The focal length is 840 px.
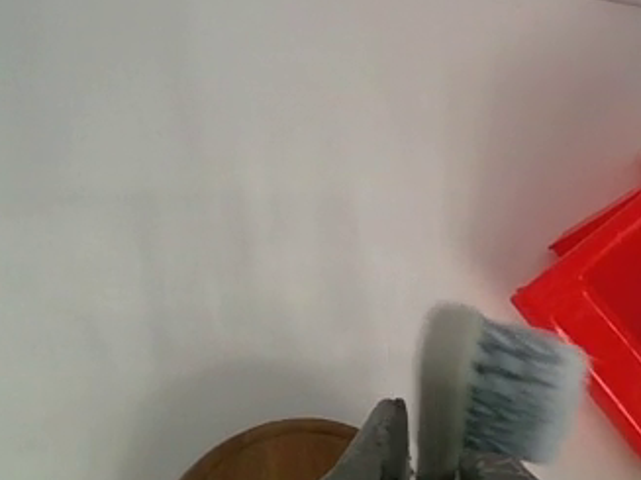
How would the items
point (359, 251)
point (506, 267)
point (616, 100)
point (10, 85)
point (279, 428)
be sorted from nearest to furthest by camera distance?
point (279, 428)
point (10, 85)
point (359, 251)
point (506, 267)
point (616, 100)

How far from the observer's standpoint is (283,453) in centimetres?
27.1

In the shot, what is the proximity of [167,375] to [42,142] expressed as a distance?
9.2 centimetres

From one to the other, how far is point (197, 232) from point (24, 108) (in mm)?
71

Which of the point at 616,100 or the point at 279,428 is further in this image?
the point at 616,100

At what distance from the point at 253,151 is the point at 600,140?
7.11 inches

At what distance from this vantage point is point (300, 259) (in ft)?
1.082

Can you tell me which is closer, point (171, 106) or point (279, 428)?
point (279, 428)

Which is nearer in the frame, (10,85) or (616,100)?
(10,85)

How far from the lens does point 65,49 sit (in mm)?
327

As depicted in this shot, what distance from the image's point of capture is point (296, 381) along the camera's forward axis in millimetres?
311

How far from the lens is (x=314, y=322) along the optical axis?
0.322 m

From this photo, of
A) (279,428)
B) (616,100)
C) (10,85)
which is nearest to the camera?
(279,428)

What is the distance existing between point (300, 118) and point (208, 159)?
0.044 metres

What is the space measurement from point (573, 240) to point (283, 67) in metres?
0.147

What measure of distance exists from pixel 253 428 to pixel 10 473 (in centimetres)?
7.4

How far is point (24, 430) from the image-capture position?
274mm

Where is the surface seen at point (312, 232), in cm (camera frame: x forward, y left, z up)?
(33.6, 0.2, 0.2)

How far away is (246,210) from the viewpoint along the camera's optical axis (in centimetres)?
32.9

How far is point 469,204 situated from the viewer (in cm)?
36.8

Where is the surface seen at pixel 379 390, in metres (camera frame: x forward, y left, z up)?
(0.322, -0.023, -0.058)

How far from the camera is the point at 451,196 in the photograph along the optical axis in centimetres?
36.6

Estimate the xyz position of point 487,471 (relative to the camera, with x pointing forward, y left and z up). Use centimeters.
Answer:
(10.3, -2.1, -2.9)
